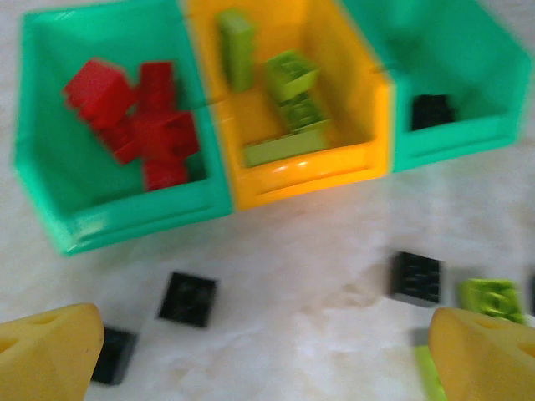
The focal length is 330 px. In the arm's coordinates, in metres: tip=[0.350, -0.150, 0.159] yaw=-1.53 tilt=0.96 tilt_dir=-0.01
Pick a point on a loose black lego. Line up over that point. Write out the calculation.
Loose black lego: at (188, 297)
Where the gripper would land: (248, 357)
Gap right in the picture: about -0.041 m
Gap up in the picture: about 0.033 m
Picture right, in the arm's axes = (cos(yaw), sin(yaw)) = (cos(-1.53), sin(-1.53)) = (0.041, -0.999)
Picture up, in the arm's axes = (-sin(yaw), cos(yaw)) = (0.999, 0.041)
Move = gap right * picture right + gap up * picture up = -0.041 * (0.041, -0.999) + 0.033 * (0.999, 0.041) = (0.031, 0.042) m
Target = tip + move = (0.350, -0.150) + (0.031, 0.042) = (0.381, -0.108) m
Distance to move = sqrt(0.031^2 + 0.042^2) = 0.052 m
Lined up before moving (within 0.02 m)? 0.052 >= 0.02, so no
